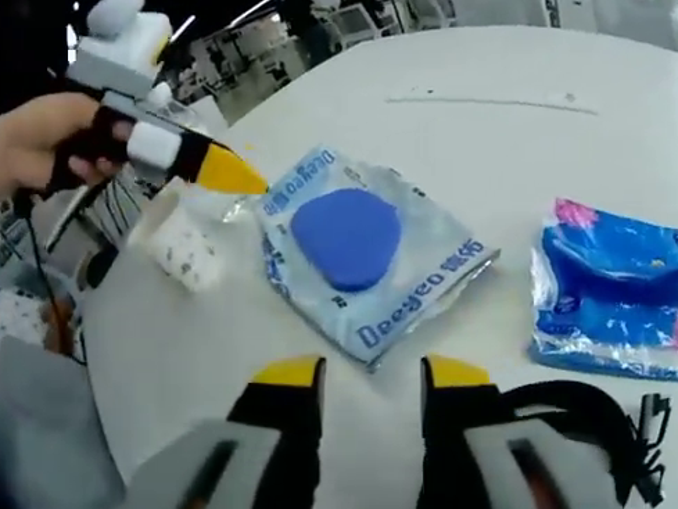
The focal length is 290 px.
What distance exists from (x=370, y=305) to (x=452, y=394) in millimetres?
94

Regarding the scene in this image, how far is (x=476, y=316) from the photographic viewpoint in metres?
0.149

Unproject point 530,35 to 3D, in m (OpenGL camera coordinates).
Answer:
(0.449, 0.523, -0.433)

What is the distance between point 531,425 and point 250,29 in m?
5.732

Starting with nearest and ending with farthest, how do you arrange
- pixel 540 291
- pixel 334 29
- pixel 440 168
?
1. pixel 540 291
2. pixel 440 168
3. pixel 334 29

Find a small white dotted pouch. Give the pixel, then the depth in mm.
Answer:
(189, 250), 232 mm

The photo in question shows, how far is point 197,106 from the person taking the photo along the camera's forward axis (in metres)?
1.655

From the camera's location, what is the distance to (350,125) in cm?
37.0

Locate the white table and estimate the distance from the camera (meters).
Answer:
(537, 158), 0.201 meters

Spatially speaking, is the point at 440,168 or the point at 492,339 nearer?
the point at 492,339

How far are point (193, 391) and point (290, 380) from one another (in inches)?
6.14

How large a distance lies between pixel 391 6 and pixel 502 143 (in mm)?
3467

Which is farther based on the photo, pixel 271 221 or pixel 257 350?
pixel 271 221

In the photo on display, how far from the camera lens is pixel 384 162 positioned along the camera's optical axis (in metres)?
0.280

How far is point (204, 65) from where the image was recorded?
13.563ft

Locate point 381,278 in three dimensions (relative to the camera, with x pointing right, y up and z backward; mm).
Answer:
(27, -15, -184)

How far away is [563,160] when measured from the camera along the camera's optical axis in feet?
0.613

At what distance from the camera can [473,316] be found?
150 millimetres

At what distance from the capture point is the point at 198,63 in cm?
406.7
